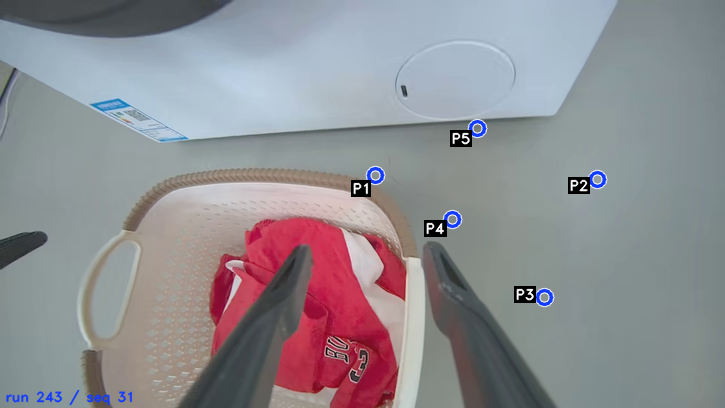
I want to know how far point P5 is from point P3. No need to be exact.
178 millimetres.
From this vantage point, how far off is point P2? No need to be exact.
251 millimetres.
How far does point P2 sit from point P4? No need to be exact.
137 millimetres.
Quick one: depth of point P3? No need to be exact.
247 millimetres.
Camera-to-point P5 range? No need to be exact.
297 millimetres.
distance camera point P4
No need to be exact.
286 millimetres.
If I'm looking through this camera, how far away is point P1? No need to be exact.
324 millimetres.
